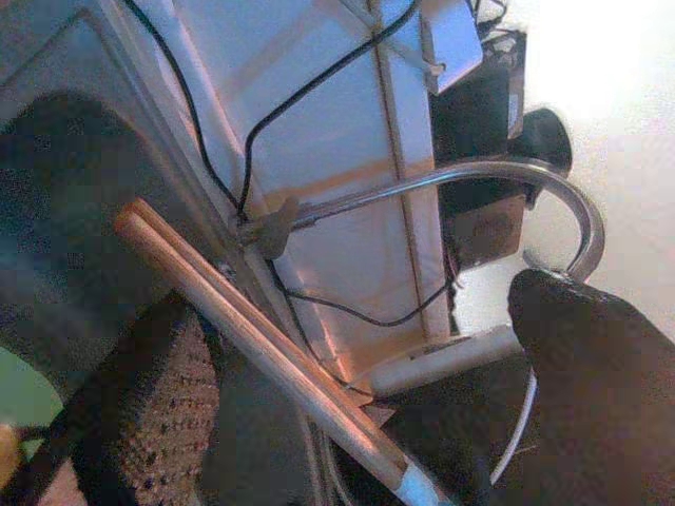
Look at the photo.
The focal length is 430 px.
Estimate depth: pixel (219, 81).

39.4 centimetres.

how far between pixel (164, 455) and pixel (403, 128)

43.4 centimetres.

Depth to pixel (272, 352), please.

9.3 centimetres.

